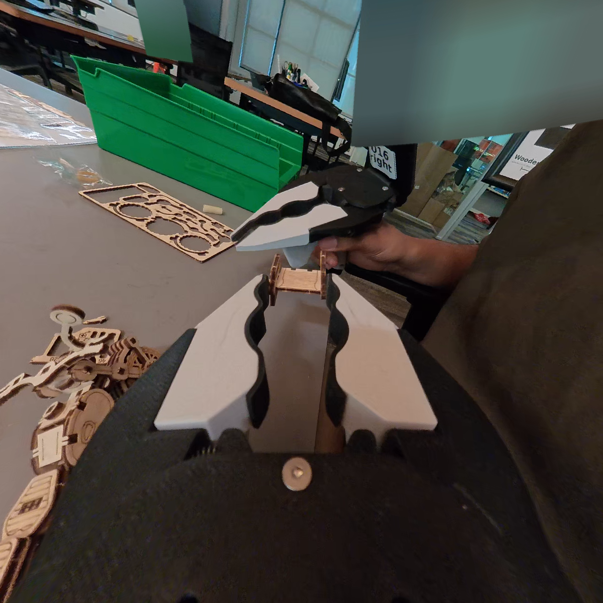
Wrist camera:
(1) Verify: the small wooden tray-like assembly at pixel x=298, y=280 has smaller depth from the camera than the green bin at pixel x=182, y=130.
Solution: yes
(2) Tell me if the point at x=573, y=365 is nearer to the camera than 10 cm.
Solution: no
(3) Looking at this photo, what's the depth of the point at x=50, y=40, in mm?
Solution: 1531 mm
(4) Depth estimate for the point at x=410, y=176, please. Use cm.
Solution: 24.4 cm
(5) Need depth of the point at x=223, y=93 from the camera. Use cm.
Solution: 270.5 cm
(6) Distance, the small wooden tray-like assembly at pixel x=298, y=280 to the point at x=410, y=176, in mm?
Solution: 175 mm
